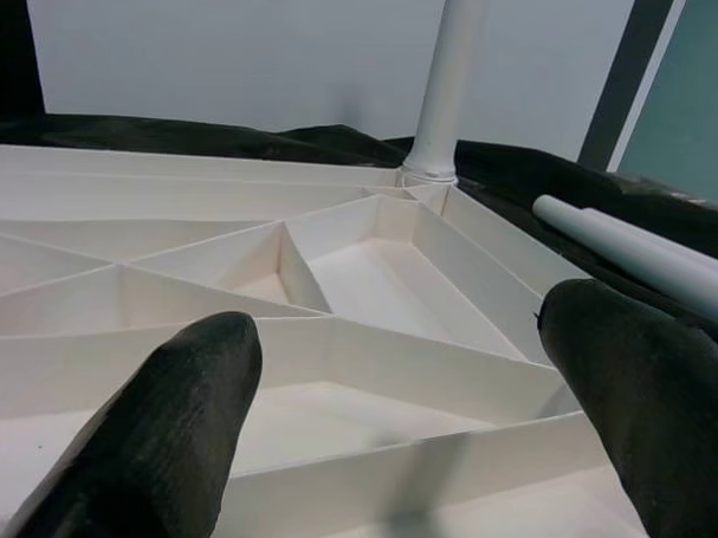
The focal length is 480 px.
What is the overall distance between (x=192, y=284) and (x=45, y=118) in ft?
1.32

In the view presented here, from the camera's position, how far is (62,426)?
0.16 m

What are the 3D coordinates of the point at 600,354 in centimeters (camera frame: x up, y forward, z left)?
(-1.5, 8.3, -4.2)

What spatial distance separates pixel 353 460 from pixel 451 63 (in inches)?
11.66

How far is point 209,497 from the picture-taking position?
7.3 cm

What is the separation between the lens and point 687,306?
0.32 m

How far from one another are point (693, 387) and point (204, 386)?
68 millimetres

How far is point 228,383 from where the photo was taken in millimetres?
80

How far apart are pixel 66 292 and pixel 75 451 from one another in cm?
14.8

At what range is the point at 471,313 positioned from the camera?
10.78 inches

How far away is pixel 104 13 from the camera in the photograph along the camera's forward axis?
0.50m

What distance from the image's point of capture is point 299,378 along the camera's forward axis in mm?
198

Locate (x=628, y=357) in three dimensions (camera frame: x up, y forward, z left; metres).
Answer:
(-0.014, 0.076, -0.043)

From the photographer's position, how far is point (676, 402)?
66mm

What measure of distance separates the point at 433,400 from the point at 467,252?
11.8 centimetres

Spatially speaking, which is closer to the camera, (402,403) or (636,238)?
(402,403)

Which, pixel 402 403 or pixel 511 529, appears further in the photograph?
pixel 402 403

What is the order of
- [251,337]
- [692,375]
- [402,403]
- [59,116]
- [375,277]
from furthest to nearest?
[59,116], [375,277], [402,403], [251,337], [692,375]

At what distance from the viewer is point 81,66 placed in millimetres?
516

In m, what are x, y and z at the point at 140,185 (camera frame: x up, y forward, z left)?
(0.051, 0.292, 0.133)

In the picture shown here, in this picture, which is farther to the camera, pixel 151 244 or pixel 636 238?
pixel 636 238

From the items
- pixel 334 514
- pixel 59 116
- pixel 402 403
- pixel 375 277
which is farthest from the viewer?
pixel 59 116

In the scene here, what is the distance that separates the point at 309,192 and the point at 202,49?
32.0 centimetres
